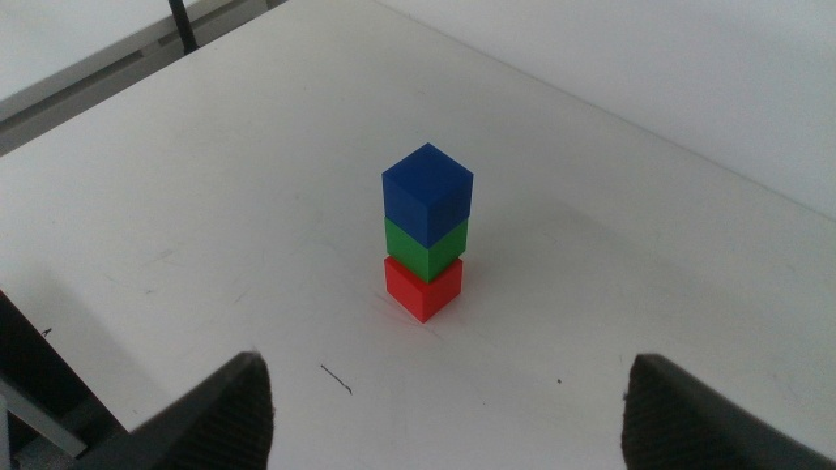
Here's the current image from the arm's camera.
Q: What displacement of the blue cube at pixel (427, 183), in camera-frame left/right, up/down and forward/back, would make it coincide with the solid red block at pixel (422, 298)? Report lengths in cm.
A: left: 0.2 cm, down: 9.2 cm and forward: 7.0 cm
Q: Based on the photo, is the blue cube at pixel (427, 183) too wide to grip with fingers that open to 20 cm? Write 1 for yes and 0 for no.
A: 0
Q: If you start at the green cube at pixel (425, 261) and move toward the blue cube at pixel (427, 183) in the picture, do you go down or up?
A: up
